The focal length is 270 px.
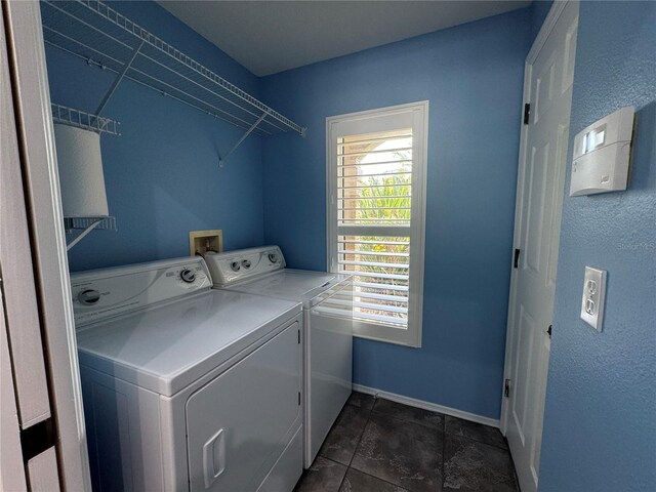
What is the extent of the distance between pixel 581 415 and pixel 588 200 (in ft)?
1.78

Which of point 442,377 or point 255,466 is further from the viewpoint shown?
point 442,377

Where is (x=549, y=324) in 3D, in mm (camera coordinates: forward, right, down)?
(1141, 939, 332)

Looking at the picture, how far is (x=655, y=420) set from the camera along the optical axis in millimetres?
441

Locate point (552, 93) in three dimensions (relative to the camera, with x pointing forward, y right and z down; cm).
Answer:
(122, 102, -69)

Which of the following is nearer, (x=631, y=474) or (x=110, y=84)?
(x=631, y=474)

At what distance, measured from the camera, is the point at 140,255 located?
4.90 feet

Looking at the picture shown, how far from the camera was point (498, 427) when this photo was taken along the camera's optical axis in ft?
5.90

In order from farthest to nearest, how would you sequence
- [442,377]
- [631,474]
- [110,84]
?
[442,377]
[110,84]
[631,474]

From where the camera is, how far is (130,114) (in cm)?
141

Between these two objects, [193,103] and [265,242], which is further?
[265,242]

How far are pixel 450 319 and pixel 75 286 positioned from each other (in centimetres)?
203

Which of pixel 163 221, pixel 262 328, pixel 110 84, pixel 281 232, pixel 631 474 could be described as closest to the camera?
pixel 631 474

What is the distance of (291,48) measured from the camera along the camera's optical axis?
192 cm

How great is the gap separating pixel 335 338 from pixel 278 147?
1.60 metres

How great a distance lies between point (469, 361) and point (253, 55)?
8.79 feet

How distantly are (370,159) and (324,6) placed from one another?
0.92m

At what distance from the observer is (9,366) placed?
1.50 feet

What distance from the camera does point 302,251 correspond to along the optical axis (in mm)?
2270

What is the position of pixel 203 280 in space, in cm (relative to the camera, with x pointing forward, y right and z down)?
(156, -72, 20)

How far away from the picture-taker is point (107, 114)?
1.31 m

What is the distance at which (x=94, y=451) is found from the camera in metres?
0.89

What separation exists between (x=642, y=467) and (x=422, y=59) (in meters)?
2.09
